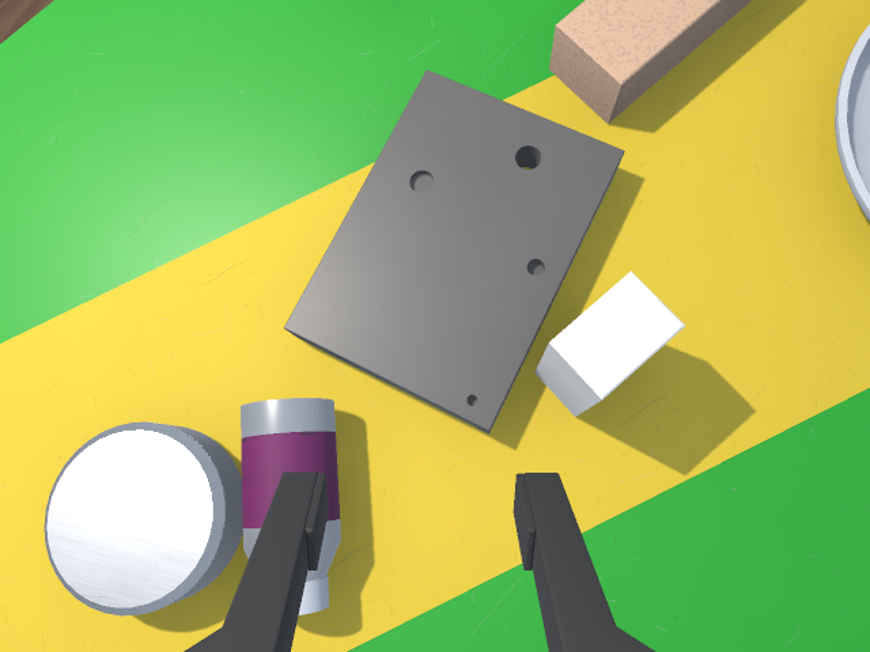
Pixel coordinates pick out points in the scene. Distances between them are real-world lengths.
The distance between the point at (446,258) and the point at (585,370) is 10.2 cm.
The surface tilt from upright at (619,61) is 90°.
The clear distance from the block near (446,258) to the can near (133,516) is 6.5 cm.
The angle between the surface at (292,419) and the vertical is 68°.
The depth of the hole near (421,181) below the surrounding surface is 0.4 cm.
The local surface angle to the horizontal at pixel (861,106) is 22°.
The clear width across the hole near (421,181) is 1.2 cm.
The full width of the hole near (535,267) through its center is 0.9 cm.
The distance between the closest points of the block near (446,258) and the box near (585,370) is 0.7 cm.
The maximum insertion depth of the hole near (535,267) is 0.6 cm.
